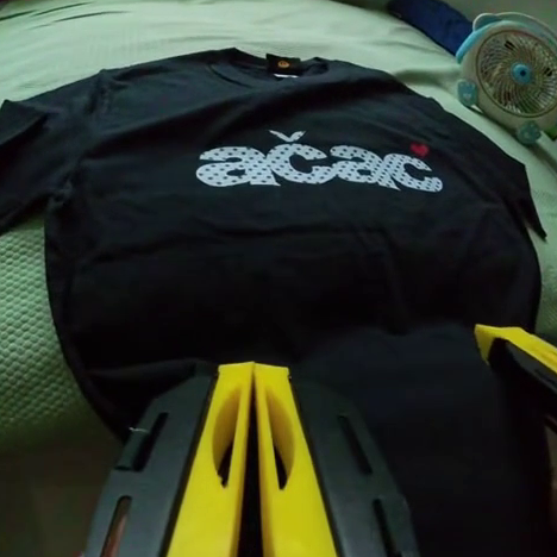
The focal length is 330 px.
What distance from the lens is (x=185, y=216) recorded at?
0.25 meters

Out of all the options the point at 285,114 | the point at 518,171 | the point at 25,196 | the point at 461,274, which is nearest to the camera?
the point at 25,196

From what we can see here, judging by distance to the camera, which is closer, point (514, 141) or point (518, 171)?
point (518, 171)

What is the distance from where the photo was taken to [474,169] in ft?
1.35

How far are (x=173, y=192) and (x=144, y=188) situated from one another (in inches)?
0.93

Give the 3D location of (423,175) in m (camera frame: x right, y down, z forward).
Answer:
(0.161, -0.124, 0.365)

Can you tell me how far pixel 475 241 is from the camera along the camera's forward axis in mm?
324

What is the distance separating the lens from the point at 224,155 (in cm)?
31.5

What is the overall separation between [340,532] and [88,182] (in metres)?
0.29

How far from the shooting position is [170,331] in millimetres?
212

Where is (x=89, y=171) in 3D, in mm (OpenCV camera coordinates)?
(-152, -98, 255)

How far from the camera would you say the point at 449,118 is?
0.48 meters

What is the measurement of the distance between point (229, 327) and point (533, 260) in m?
0.37

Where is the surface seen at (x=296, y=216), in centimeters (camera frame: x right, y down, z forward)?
(1.5, -5.1, 27.4)

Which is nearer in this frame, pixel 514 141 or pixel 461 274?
pixel 461 274

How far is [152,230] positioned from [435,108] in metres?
0.48

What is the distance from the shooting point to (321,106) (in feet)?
1.29

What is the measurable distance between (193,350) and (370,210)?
0.20m

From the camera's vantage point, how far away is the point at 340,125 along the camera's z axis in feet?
1.25

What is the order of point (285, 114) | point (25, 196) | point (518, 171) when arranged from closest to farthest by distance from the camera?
1. point (25, 196)
2. point (285, 114)
3. point (518, 171)

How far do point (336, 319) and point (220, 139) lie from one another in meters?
0.21

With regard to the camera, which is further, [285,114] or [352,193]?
[285,114]

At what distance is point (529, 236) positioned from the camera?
0.37m
